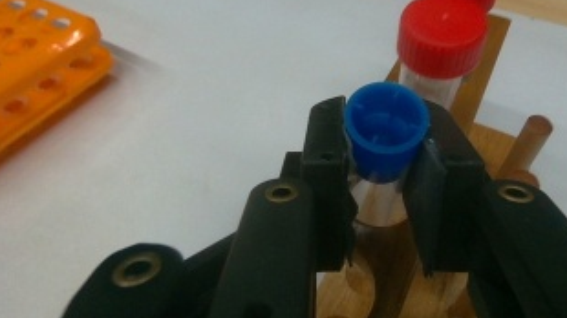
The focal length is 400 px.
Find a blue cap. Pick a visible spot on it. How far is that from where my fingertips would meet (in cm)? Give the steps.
Where the fingertips would meet: pixel (367, 134), depth ≈ 11.2 cm
Blue cap: pixel (386, 110), depth ≈ 8.3 cm
Forward = object depth − fingertip depth = 8.3 − 11.2 = -2.9 cm
Right of the fingertips ≈ 0.2 cm
Down from the fingertips ≈ -0.7 cm
Distance = √(forward² + right² + down²) = √((-2.9)² + 0.2² + (-0.7)²) = 3.0 cm
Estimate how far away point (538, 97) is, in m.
0.26
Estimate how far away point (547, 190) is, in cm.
21.0
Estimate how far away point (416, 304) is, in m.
0.16
